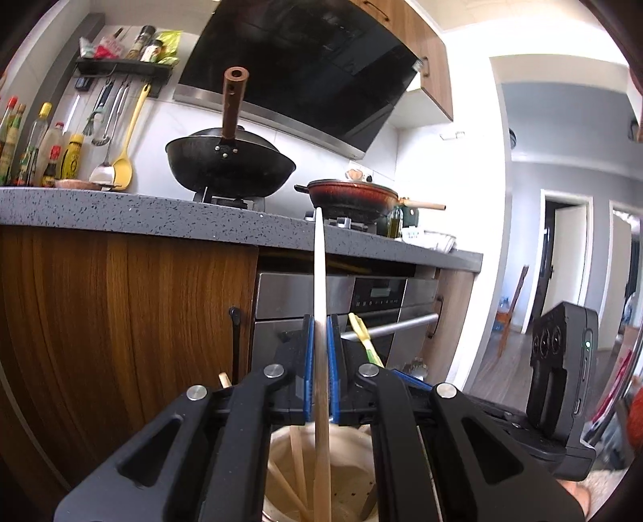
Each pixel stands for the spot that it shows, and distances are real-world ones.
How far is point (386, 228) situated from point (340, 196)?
442mm

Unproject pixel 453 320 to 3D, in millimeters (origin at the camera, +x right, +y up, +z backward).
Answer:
(559, -238, -901)

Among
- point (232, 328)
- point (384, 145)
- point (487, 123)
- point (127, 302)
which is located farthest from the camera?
point (384, 145)

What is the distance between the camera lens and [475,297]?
986mm

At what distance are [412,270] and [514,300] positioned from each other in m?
1.860

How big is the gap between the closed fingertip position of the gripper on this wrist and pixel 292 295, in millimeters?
273

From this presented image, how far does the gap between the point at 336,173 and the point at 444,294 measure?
0.725m

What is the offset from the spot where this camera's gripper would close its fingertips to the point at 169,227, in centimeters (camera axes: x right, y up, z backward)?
(-17.0, 7.6, -11.4)

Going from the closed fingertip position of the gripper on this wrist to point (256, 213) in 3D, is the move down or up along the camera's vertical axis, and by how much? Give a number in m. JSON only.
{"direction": "up", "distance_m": 0.099}

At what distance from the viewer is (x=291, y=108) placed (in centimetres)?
83.3

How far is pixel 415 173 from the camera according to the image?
1269mm

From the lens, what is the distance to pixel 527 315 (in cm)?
251.2

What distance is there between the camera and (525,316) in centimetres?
253.2

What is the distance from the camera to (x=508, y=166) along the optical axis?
2.908 feet

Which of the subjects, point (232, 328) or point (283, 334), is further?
point (283, 334)

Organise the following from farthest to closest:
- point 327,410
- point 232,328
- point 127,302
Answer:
1. point 232,328
2. point 127,302
3. point 327,410

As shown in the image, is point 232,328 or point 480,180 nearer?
point 232,328

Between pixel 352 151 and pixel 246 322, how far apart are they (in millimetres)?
999

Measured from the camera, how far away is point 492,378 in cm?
140.3

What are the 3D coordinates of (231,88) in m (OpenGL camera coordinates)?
(-0.120, 0.242, -0.264)

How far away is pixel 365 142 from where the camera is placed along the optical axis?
107.4cm

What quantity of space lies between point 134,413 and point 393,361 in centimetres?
64.3

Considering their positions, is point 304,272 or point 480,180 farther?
point 480,180

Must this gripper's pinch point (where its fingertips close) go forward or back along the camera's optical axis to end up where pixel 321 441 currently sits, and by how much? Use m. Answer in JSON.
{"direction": "back", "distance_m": 0.038}

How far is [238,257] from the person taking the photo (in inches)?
13.14

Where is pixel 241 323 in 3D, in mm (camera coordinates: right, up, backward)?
(-115, -90, -349)

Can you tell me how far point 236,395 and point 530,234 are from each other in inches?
150.85
